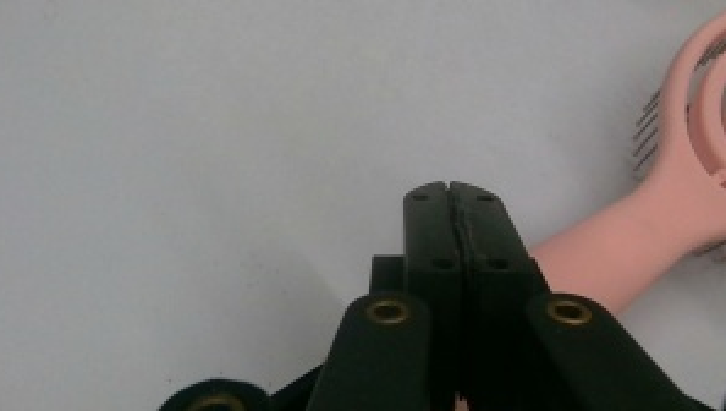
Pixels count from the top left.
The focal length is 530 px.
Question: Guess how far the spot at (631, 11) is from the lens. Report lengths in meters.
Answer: 0.204 meters

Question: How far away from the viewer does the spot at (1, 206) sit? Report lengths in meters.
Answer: 0.144 meters

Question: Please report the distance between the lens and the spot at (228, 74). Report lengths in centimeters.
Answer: 17.3 centimeters

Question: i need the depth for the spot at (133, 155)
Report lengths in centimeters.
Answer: 15.5 centimeters

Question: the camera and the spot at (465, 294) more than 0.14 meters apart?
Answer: No

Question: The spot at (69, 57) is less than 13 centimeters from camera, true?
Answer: No

